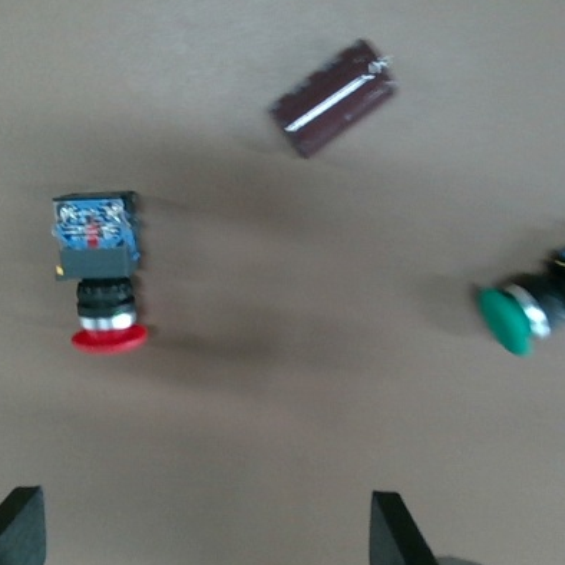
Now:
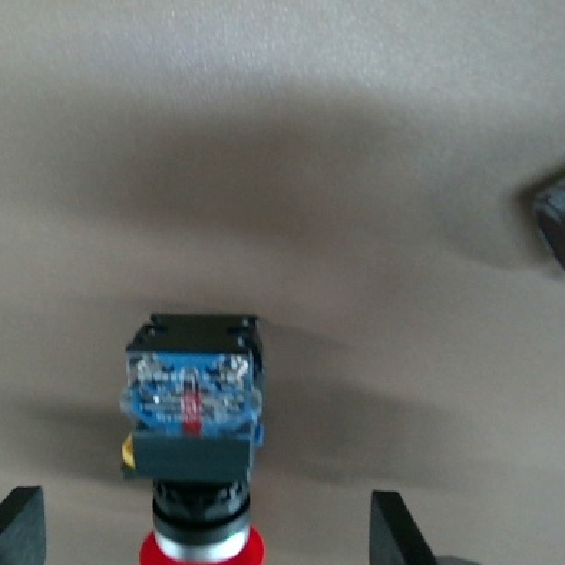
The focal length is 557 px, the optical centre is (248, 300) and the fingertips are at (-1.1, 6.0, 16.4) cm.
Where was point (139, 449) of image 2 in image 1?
[64, 260]
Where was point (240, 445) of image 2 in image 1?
[120, 251]
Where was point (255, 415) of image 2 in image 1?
[129, 236]
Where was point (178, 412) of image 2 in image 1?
[84, 234]
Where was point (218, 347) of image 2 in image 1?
[104, 197]
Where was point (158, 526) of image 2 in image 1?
[80, 313]
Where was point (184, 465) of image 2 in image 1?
[90, 266]
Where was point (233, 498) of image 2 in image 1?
[121, 292]
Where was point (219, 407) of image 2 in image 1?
[106, 230]
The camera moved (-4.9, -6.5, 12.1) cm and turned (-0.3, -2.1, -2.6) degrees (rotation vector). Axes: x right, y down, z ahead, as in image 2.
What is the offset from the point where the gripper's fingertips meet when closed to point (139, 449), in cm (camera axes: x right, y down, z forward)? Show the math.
In image 1: (64, 260)
Lens distortion: small
Without the rotation = (64, 260) rotated by (0.3, 2.1, 2.6) degrees = (88, 250)
Shift in y = 250 - 449 = -199 px
Pixels from centre = 250 - 300 = -50 px
Depth = (focal length * move down - pixels from centre * move ahead) / shift = (557 * (-6.5) - (-50) * 12.1) / (-199) = (-3620.5 - (-605)) / (-199) = -3015.5 / (-199) = 15.2 cm
Right of the camera = (x - centre x) * depth / focal length = (139 - 248) * 15.2 / 557 = -3.0 cm
Down from the camera = (y - centre y) * depth / focal length = (449 - 300) * 15.2 / 557 = 4.1 cm
From the fingertips = (right, down, depth) - fingertips = (-3.0, 4.1, 15.2) - (-1.1, 6.0, 16.4) = (-1.9, -1.9, -1.2) cm
Is that point where the fingertips would close? no
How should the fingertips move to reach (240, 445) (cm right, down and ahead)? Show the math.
In image 1: (120, 251)
Lens distortion: small
Without the rotation = (120, 251) rotated by (0.3, 2.1, 2.6) degrees = (144, 243)
Shift in y = 243 - 445 = -202 px
Pixels from centre = 243 - 300 = -57 px
Depth = (focal length * move down - pixels from centre * move ahead) / shift = (557 * (-6.5) - (-57) * 12.1) / (-202) = (-3620.5 - (-689.7)) / (-202) = -2930.8 / (-202) = 14.5 cm
Right of the camera = (x - centre x) * depth / focal length = (240 - 248) * 14.5 / 557 = -0.2 cm
Down from the camera = (y - centre y) * depth / focal length = (445 - 300) * 14.5 / 557 = 3.8 cm
From the fingertips = (right, down, depth) - fingertips = (-0.2, 3.8, 14.5) - (-1.1, 6.0, 16.4) = (0.9, -2.2, -1.9) cm
Is that point where the fingertips would close? no
